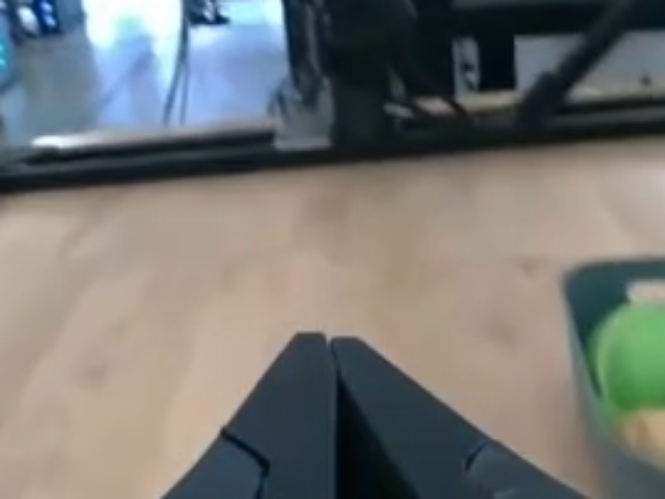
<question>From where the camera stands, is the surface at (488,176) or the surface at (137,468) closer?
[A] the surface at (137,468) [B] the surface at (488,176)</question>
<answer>[A] the surface at (137,468)</answer>
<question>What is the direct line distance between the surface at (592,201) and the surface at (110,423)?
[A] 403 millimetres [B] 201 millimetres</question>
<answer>[A] 403 millimetres</answer>
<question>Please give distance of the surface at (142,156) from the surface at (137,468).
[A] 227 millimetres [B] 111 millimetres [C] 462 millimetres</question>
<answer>[C] 462 millimetres</answer>
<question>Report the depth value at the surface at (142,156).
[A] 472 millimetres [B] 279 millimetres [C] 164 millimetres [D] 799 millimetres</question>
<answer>[D] 799 millimetres</answer>
